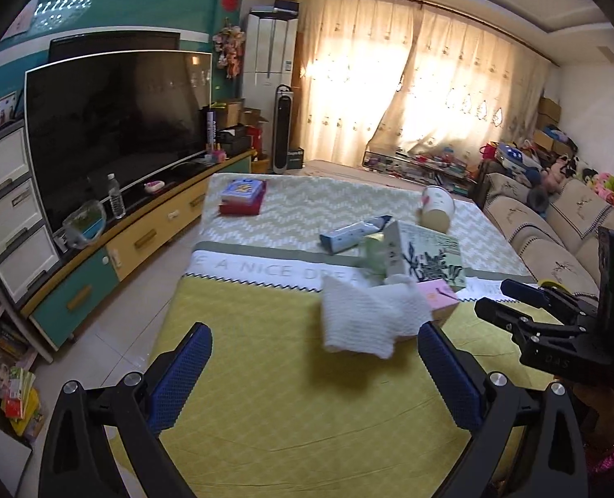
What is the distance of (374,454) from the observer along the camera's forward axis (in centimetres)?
14.5

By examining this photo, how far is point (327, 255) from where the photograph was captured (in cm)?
34.7

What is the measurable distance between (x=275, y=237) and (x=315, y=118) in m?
2.741

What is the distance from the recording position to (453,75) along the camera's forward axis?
1.936m

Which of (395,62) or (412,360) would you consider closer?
(412,360)

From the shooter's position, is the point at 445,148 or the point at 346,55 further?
the point at 445,148

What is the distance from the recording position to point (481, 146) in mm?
2258

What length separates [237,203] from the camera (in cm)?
41.2

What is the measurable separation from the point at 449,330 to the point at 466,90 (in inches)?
117.69

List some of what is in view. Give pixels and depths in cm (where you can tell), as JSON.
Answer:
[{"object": "blue-white wrapper", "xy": [351, 234], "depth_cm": 36.4}, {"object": "plant-print book", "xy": [429, 253], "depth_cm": 27.1}, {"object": "crumpled white tissue", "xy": [368, 319], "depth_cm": 19.4}, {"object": "white paper cup", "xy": [438, 207], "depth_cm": 40.7}, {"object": "beige sofa", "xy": [561, 232]}, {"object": "pink carton", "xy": [440, 298], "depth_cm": 23.0}]

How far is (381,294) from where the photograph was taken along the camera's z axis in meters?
0.212

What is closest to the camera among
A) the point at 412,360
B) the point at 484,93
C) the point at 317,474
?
the point at 317,474

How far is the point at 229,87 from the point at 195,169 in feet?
3.867

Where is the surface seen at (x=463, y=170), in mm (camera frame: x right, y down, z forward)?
(1716, -882, 2313)

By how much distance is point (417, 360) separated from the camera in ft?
0.725

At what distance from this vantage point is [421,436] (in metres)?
0.155

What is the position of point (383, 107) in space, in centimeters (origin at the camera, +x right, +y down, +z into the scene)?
(83.8, -158.5, 241.9)

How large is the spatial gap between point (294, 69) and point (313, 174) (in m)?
1.292
